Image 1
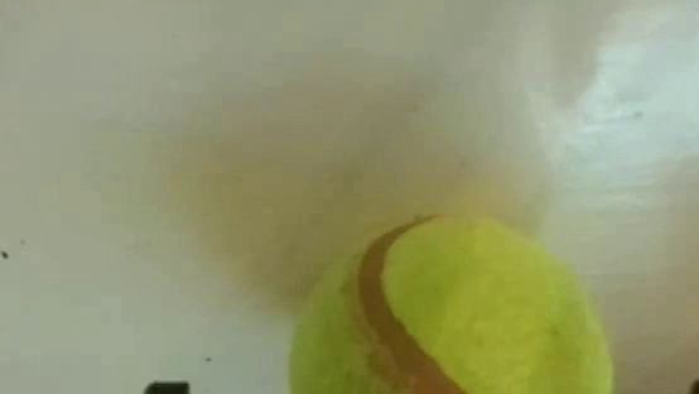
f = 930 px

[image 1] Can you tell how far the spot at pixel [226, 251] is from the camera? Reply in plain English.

Looks like 20 cm.

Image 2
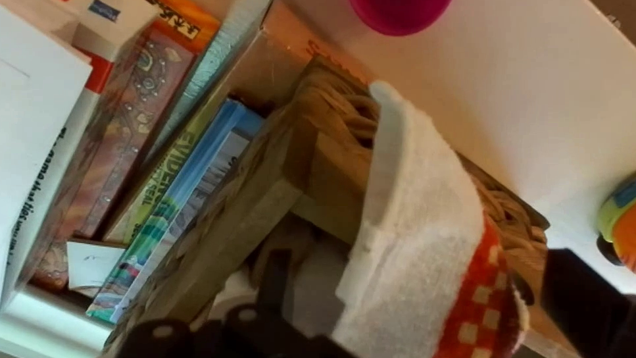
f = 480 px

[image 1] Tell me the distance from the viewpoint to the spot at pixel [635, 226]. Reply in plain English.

I'd say 20 cm.

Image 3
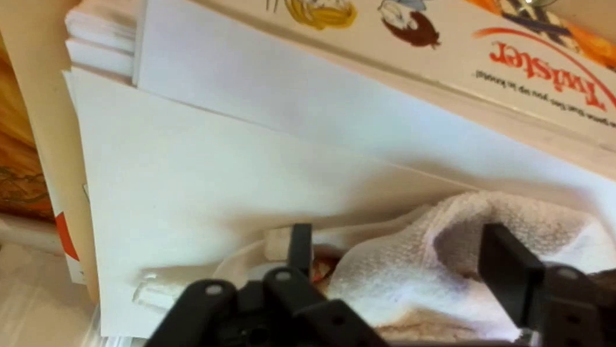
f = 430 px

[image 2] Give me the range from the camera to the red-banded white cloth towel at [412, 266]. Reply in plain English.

Close to 14 cm.

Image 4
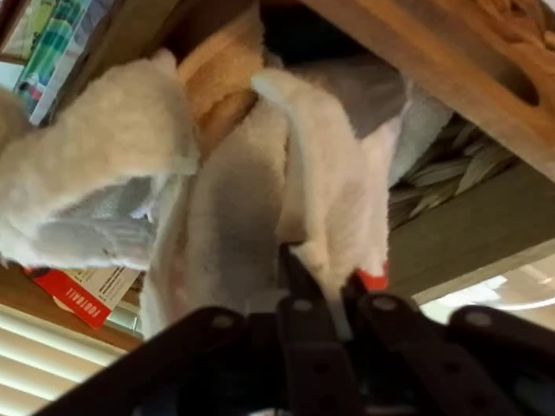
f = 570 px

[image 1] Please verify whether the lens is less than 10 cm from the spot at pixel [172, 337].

No

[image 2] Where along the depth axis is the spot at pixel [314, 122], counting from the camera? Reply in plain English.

Roughly 21 cm from the viewpoint.

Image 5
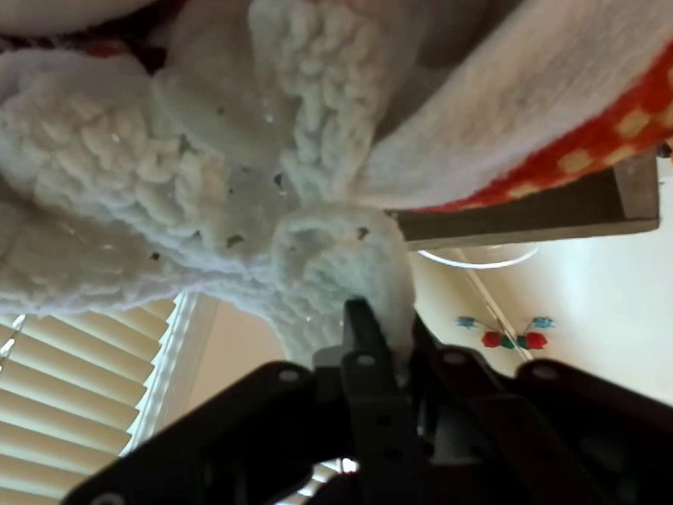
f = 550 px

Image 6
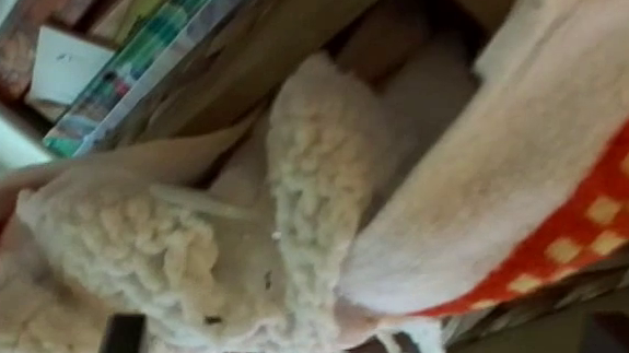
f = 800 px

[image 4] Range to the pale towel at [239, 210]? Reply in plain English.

About 16 cm from the camera.

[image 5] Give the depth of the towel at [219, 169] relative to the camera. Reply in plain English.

The towel at [219, 169] sits about 13 cm away.

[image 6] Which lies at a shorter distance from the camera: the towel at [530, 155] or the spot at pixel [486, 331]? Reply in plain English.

The towel at [530, 155] is nearer.

